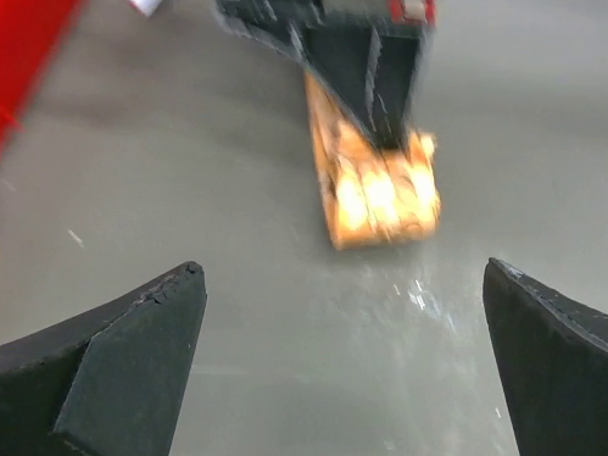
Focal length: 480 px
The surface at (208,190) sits 0.283 m from the camera.
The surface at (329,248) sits 0.270 m from the camera.
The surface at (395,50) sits 0.225 m from the camera.
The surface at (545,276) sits 0.263 m from the camera.
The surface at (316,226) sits 0.275 m from the camera.
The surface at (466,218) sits 0.276 m from the camera.
